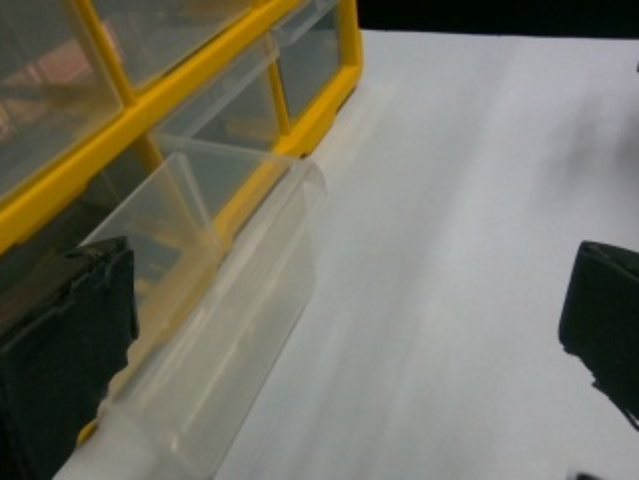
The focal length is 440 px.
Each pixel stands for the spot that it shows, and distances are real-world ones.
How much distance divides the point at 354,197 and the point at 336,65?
0.150m

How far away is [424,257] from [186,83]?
0.563 ft

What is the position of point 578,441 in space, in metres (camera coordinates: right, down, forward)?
(0.113, 0.088, 0.192)

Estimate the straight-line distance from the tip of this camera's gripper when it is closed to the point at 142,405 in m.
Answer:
0.068

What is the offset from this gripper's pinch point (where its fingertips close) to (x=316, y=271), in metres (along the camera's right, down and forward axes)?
(-0.009, 0.012, 0.163)

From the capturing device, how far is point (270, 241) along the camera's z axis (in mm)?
161

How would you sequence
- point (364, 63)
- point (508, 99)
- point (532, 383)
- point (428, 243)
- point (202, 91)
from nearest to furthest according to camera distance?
point (532, 383) → point (202, 91) → point (428, 243) → point (508, 99) → point (364, 63)

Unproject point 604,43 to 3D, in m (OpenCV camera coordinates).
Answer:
(0.278, -0.192, 0.428)

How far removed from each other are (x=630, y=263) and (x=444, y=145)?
0.943 ft

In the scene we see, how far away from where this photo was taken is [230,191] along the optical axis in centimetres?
21.7

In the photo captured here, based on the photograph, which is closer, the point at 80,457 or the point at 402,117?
the point at 80,457

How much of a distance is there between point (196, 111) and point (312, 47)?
156mm

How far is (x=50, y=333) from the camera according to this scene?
0.063 metres

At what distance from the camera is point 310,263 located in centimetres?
24.1

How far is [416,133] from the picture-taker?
36.5 cm

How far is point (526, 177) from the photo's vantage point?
1.022 feet

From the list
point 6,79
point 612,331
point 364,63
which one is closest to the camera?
point 612,331

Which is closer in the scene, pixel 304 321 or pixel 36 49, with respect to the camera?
pixel 36 49

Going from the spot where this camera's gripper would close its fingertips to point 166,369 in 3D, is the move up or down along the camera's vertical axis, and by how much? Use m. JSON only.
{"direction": "down", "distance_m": 0.030}

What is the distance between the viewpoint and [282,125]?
0.335 m

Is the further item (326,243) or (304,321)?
(326,243)

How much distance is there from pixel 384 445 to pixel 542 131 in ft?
0.898

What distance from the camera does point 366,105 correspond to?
40.6 cm

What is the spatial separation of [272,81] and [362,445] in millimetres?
241

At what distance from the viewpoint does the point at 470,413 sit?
0.205m

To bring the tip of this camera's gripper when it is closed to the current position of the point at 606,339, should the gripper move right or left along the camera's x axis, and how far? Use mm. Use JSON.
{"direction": "right", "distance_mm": 45}

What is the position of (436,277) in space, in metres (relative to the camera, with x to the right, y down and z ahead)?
(0.070, 0.022, 0.262)
